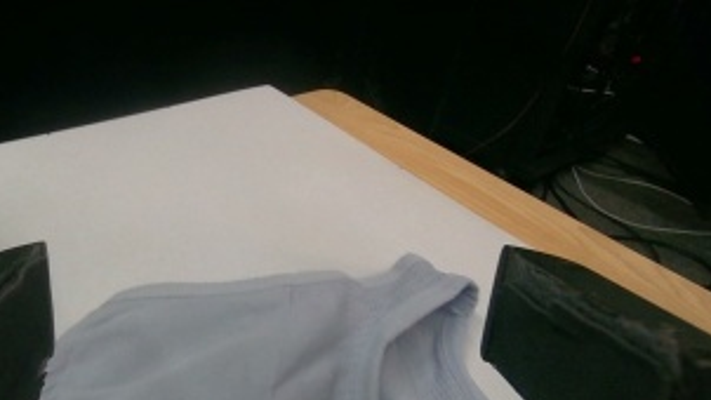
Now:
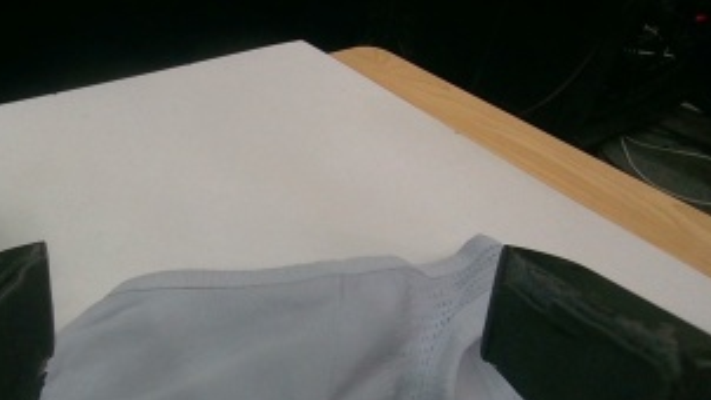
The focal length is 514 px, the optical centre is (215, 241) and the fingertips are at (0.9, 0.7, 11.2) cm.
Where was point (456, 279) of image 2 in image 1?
[387, 289]
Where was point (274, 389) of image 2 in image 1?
[236, 373]
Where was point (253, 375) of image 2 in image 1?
[219, 363]
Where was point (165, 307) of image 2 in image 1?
[151, 312]
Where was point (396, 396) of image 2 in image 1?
[334, 379]
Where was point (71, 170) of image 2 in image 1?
[65, 201]
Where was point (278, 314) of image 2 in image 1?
[240, 316]
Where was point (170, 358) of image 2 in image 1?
[155, 352]
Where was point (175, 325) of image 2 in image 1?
[159, 327]
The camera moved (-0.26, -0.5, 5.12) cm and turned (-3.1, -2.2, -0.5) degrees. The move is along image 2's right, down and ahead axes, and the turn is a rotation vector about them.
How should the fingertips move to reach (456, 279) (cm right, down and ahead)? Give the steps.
Match in image 1: (387, 289)
Lens distortion: small
Without the rotation = (387, 289) rotated by (3.1, 2.2, 0.5) degrees = (408, 263)
Disparity in x = 408 - 456 = -48 px
Pixels from centre = 408 - 215 = 193 px
Depth = (focal length * move right - pixels from centre * move ahead) / disparity = (514 * (-0.26) - 193 * 5.12) / (-48) = (-133.64 - 988.16) / (-48) = -1121.8 / (-48) = 23.4 cm
Right of the camera = (x - centre x) * depth / focal length = (456 - 215) * 23.4 / 514 = 11.0 cm
Down from the camera = (y - centre y) * depth / focal length = (279 - 241) * 23.4 / 514 = 1.7 cm
From the fingertips = (right, down, depth) - fingertips = (11.0, 1.7, 23.4) - (0.9, 0.7, 11.2) = (10.1, 1.0, 12.2) cm
Would the fingertips close on that exact spot? no
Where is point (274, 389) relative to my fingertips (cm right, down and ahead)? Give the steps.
Match in image 1: (236, 373)
Lens distortion: small
Without the rotation = (236, 373) rotated by (3.1, 2.2, 0.5) degrees = (254, 344)
Disparity in y = 344 - 389 = -45 px
Pixels from centre = 344 - 241 = 103 px
Depth = (focal length * move down - pixels from centre * move ahead) / disparity = (514 * (-0.5) - 103 * 5.12) / (-45) = (-257 - 527.36) / (-45) = -784.36 / (-45) = 17.4 cm
Right of the camera = (x - centre x) * depth / focal length = (274 - 215) * 17.4 / 514 = 2.0 cm
Down from the camera = (y - centre y) * depth / focal length = (389 - 241) * 17.4 / 514 = 5.0 cm
From the fingertips = (right, down, depth) - fingertips = (2.0, 5.0, 17.4) - (0.9, 0.7, 11.2) = (1.1, 4.3, 6.2) cm
Would the fingertips close on that exact spot? no
